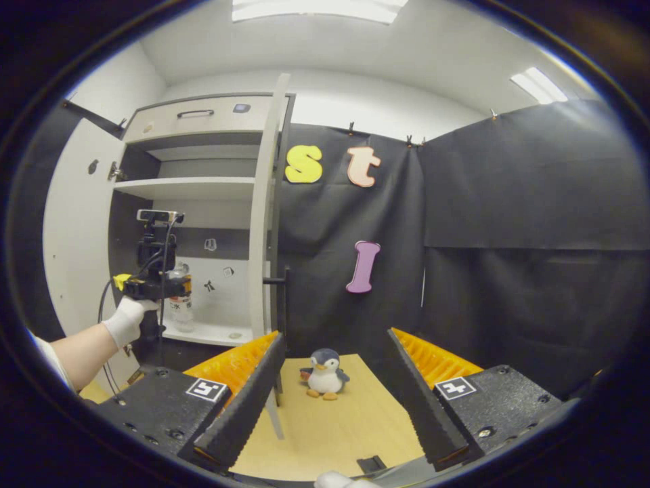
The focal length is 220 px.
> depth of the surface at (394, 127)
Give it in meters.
1.186 m.
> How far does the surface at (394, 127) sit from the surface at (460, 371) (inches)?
59.6 in.
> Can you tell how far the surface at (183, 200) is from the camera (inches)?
24.6 in.
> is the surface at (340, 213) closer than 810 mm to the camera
No.
